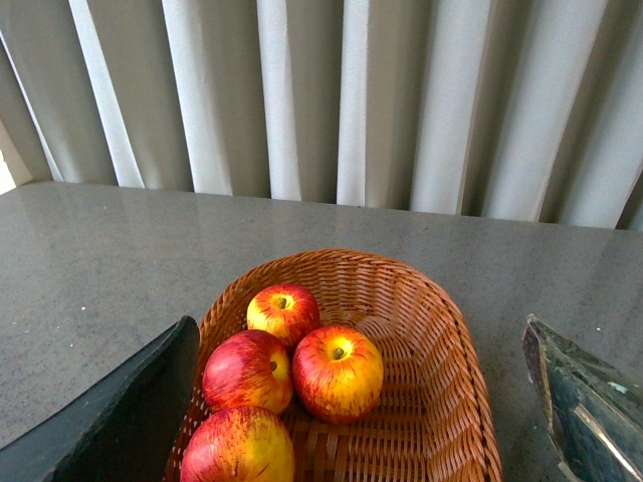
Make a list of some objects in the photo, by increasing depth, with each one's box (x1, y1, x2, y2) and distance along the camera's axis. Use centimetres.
- red apple: [180, 407, 294, 482]; 24.2 cm
- red apple: [202, 330, 293, 415]; 29.3 cm
- red apple: [292, 324, 384, 424]; 30.2 cm
- brown wicker basket: [164, 249, 502, 482]; 32.4 cm
- red apple: [247, 283, 320, 354]; 35.4 cm

